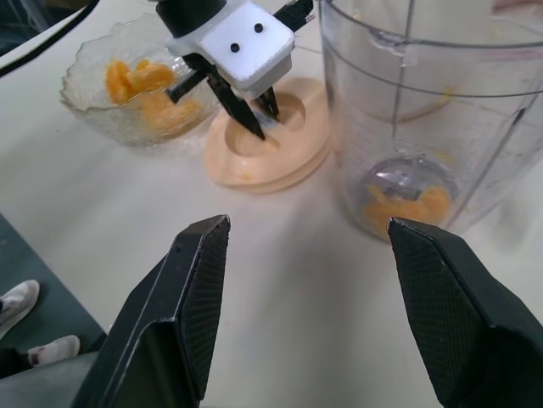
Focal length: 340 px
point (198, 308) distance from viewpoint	2.6 inches.
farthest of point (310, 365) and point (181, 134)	Point (181, 134).
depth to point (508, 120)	4.7 inches.
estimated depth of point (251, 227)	10.8 inches.
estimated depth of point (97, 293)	10.5 inches.
